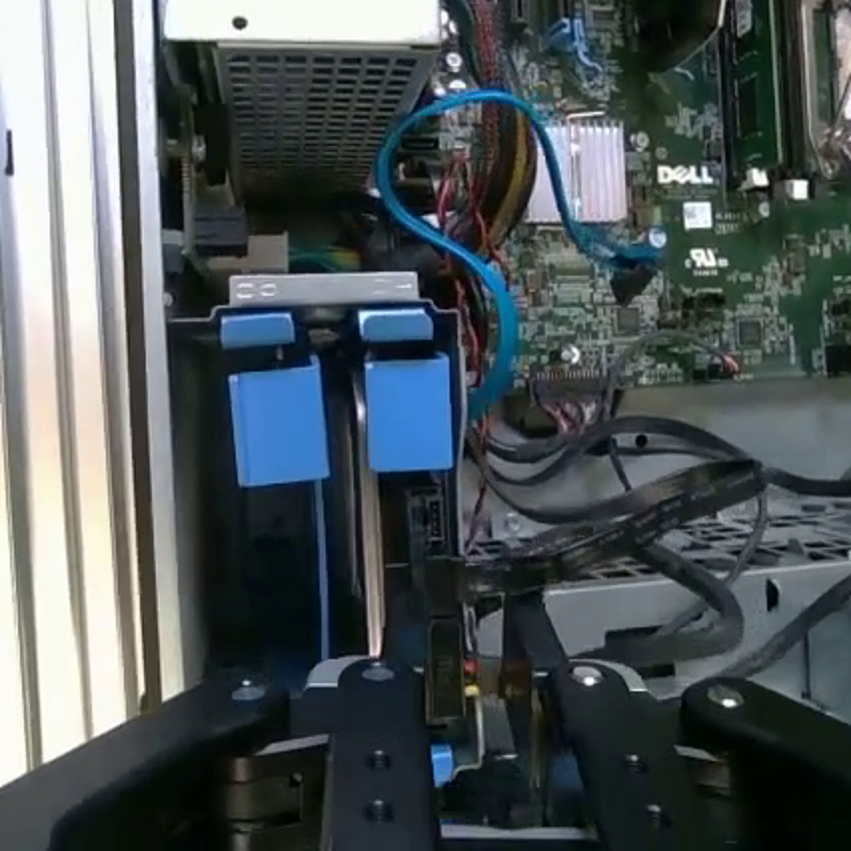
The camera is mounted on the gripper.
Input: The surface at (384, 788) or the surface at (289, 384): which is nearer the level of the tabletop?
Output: the surface at (289, 384)
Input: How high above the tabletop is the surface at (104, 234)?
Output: 0.0 centimetres
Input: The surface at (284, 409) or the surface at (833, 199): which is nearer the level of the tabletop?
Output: the surface at (833, 199)
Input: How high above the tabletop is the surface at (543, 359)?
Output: 1.7 centimetres
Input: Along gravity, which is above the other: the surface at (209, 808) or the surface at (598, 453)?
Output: the surface at (209, 808)
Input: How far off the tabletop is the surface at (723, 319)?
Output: 1.5 centimetres
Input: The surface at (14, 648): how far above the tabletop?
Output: 0.0 centimetres
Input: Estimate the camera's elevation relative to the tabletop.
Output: 33.4 centimetres
